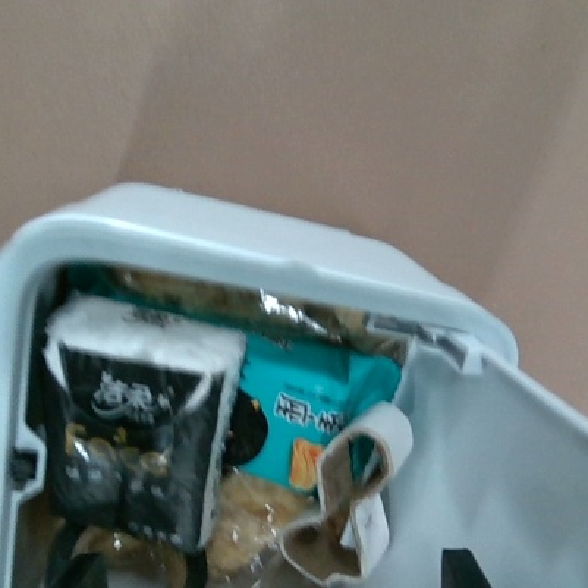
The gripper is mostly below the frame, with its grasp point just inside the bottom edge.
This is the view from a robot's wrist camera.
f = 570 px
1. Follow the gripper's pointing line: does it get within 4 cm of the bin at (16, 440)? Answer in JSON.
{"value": false}
